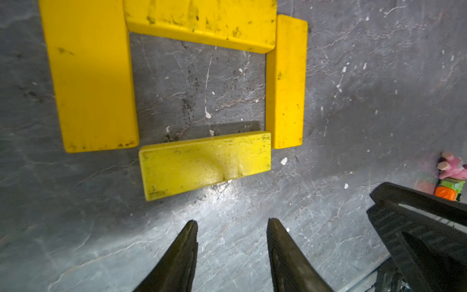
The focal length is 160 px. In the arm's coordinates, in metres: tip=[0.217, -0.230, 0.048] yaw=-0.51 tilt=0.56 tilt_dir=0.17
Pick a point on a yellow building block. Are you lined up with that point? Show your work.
Yellow building block: pixel (286, 60)
Going straight down, the gripper lands at: (212, 203)
Offset right in the picture ≈ 0.052 m
Offset up in the picture ≈ 0.100 m
Picture right, in the arm's axes = (cos(yaw), sin(yaw)) = (cos(-0.51), sin(-0.51)) = (0.873, -0.488)
Picture up, in the arm's axes = (-sin(yaw), cos(yaw)) = (0.488, 0.873)
Move = offset right · picture right + offset up · picture up = 0.052 · (0.873, -0.488) + 0.100 · (0.488, 0.873) = (0.094, 0.062) m
Target = tip + move = (0.217, -0.230) + (0.094, 0.062) = (0.311, -0.168) m
Length of the move = √(0.094² + 0.062²) = 0.113 m
Lined up (within 0.02 m)? 0.113 ≥ 0.02, so no
